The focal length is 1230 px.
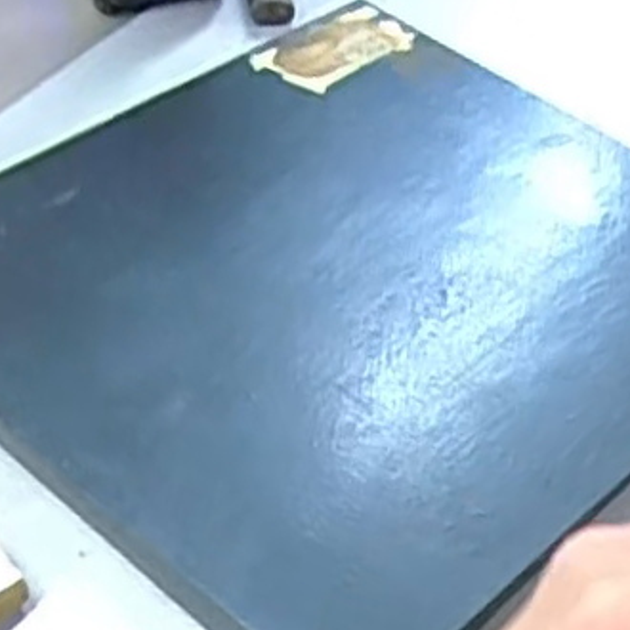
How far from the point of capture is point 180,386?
1.569 feet

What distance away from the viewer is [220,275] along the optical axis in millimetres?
520

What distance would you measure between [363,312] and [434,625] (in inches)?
5.72

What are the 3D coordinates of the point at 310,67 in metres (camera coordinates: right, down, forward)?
(-0.002, -0.121, 0.621)

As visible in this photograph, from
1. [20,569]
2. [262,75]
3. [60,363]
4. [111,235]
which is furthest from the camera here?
[262,75]

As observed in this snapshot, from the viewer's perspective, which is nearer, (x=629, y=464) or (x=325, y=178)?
(x=629, y=464)

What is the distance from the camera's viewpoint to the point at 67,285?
512mm

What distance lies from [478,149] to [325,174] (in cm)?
7.2

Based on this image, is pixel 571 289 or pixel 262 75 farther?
pixel 262 75

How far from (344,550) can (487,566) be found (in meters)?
0.051

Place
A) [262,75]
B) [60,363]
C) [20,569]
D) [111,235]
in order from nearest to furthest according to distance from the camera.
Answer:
[20,569] < [60,363] < [111,235] < [262,75]

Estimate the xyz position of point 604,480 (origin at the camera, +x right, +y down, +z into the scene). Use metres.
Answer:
(0.108, 0.061, 0.450)

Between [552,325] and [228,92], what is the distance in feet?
0.701

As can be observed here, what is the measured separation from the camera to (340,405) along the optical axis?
0.476 m

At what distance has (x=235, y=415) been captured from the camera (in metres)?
0.472

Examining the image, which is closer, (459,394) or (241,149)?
(459,394)

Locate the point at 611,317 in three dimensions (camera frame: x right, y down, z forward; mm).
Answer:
(121, 1, 497)

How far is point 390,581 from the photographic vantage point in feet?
1.388

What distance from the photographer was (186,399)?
0.476m

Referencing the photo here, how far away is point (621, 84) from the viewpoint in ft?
4.866

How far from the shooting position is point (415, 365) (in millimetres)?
484

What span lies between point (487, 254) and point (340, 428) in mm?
107

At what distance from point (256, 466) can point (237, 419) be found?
2.4 centimetres
